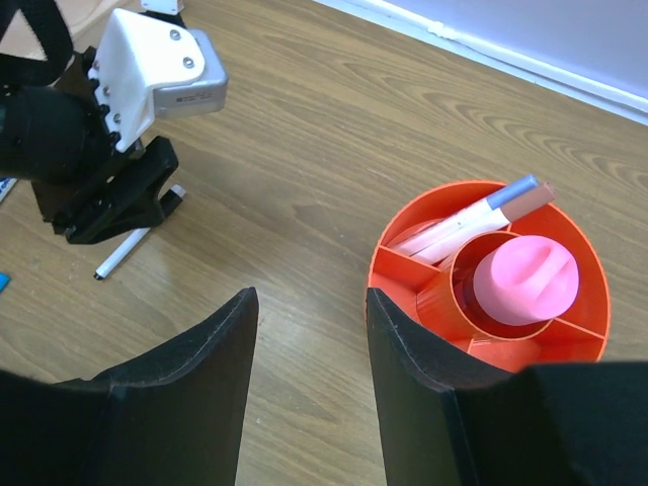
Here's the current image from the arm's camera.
Quick one: depth of the spot at pixel 176,265, in cm? Tell me briefly. -> From the lens, the spot at pixel 176,265 is about 36.2 centimeters away.
How much distance separates the camera from the pink marker at 527,275, in cm? Tell me briefly. -> Looking through the camera, the pink marker at 527,275 is about 18.4 centimeters away.
From where this photo was taken, how far away is the orange-red pot at 440,299, in cm? Tell me briefly. -> From where the picture was taken, the orange-red pot at 440,299 is about 24.4 centimeters away.
